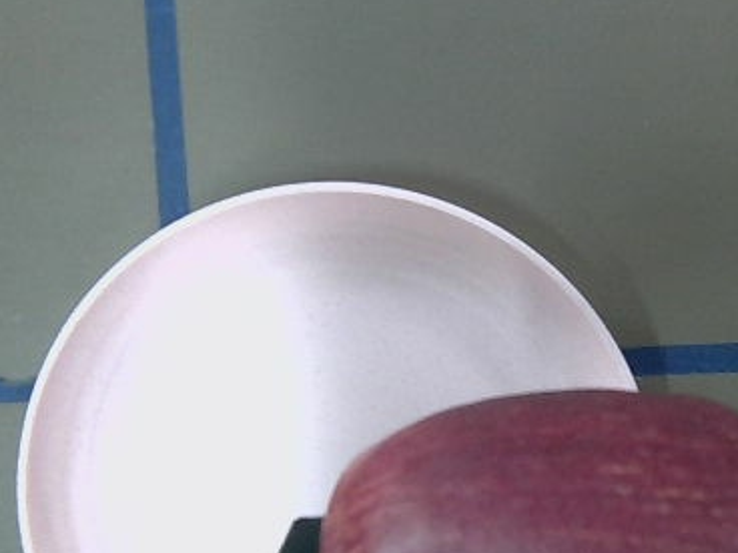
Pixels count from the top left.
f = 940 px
From where the picture was taken, the point at (x=482, y=191) is about 31 cm away.
From where the picture was taken, the point at (x=490, y=229) is about 28 cm away.
From where the picture was taken, the point at (x=422, y=101) is about 31 cm away.
From where the picture was taken, the point at (x=716, y=341) is about 30 cm away.
From where the picture was taken, the point at (x=382, y=233) is about 30 cm away.
From where the picture was taken, the point at (x=263, y=331) is about 31 cm away.
